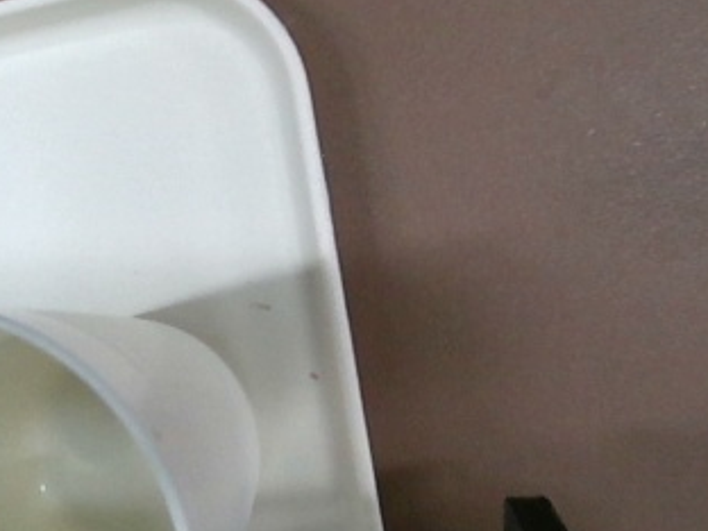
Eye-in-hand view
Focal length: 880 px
Q1. How far is pixel (x=704, y=248) from where the picture was taken (mm)?
A1. 184 mm

Q2. What's the camera's distance to pixel (x=670, y=87) (mm)?
A2. 184 mm

Q3. Pixel (x=380, y=69) and pixel (x=189, y=491): which is further from the camera?
A3. pixel (x=380, y=69)

Q4. how far apart pixel (x=670, y=87) and pixel (x=87, y=3)
(Unit: mm)
A4. 128 mm

Q5. Is pixel (x=616, y=198) less than 290 mm away from where the picture was taken? Return a boolean.
A5. true

Q6. If you measured straight from pixel (x=616, y=198) to pixel (x=189, y=491) with a ruler, what would you get (mm)?
A6. 106 mm

Q7. Please give distance of pixel (x=23, y=405) from pixel (x=380, y=69). (Unit: mm)
A7. 108 mm

Q8. How far back from the lens is pixel (x=87, y=3) (mm)?
A8. 190 mm

